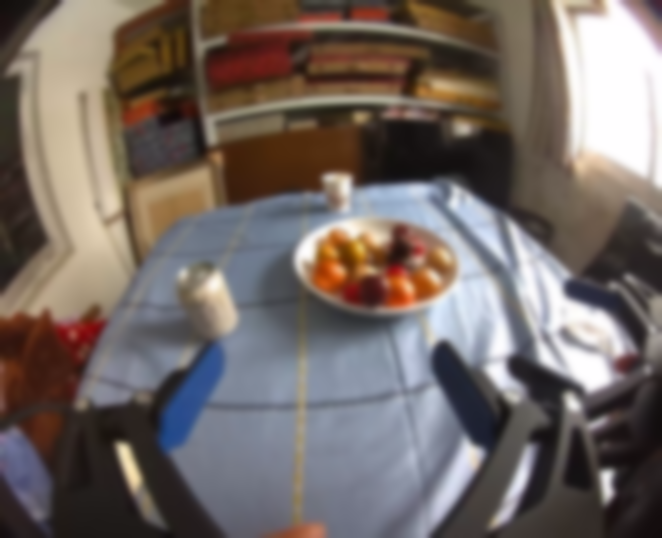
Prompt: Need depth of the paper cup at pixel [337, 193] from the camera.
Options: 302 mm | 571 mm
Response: 571 mm

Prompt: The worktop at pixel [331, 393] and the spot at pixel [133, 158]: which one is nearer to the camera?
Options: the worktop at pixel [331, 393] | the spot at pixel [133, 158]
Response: the worktop at pixel [331, 393]

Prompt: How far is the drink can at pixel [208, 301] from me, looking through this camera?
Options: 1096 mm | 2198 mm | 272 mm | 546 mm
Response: 272 mm

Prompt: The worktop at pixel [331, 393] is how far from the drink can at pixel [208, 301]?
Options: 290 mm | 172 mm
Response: 172 mm

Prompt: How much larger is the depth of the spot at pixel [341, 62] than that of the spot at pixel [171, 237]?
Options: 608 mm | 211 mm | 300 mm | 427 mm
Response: 427 mm

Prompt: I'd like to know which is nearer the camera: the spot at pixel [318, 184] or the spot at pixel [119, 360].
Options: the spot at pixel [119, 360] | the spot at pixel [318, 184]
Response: the spot at pixel [119, 360]

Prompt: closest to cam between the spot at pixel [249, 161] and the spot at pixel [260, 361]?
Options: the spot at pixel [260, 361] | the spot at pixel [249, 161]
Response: the spot at pixel [260, 361]

